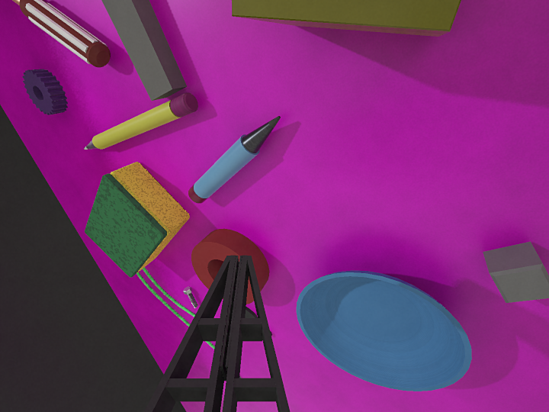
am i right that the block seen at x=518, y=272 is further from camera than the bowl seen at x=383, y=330 No.
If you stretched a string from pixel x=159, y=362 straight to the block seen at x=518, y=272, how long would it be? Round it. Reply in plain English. Between pixel x=159, y=362 and the block seen at x=518, y=272, the distance is 52 cm.
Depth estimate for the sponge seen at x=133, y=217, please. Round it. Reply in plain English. From the lens, the sponge seen at x=133, y=217 is about 21 cm away.
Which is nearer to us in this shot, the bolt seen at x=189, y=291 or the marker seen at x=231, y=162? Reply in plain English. Between the marker seen at x=231, y=162 and the bolt seen at x=189, y=291, the nearer to the camera turns out to be the marker.
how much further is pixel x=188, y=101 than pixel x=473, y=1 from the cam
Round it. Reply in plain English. Behind pixel x=473, y=1, at a greater camera distance, sits pixel x=188, y=101, by 7 cm.
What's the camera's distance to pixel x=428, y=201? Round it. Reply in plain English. In camera coordinates, pixel x=428, y=201 has a depth of 14 cm.
